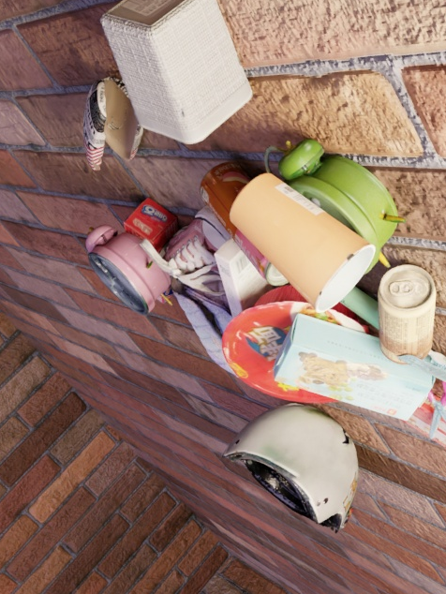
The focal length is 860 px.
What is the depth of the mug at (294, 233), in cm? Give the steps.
Edge pixels: (243, 186), (355, 285)
True span ~ 13.6 cm
Span in the image = sqrt((355 - 243)**2 + (285 - 186)**2) = 149 px
Distance from the camera = focal length * true span / span in the image = 860 * 13.6 / 149 = 78.5 cm
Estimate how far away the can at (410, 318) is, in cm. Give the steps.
Edge pixels: (400, 264), (400, 362)
True span ~ 10.3 cm
Span in the image = 362 - 264 = 98 px
Distance from the camera = focal length * true span / span in the image = 860 * 10.3 / 98 = 90.4 cm
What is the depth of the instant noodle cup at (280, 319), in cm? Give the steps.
Edge pixels: (285, 286), (317, 404)
True span ~ 15.0 cm
Span in the image = sqrt((317 - 285)**2 + (404 - 286)**2) = 122 px
Distance from the camera = focal length * true span / span in the image = 860 * 15.0 / 122 = 105.7 cm
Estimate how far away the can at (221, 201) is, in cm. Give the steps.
Edge pixels: (204, 175), (288, 283)
True span ~ 14.7 cm
Span in the image = sqrt((288 - 204)**2 + (283 - 175)**2) = 137 px
Distance from the camera = focal length * true span / span in the image = 860 * 14.7 / 137 = 92.3 cm
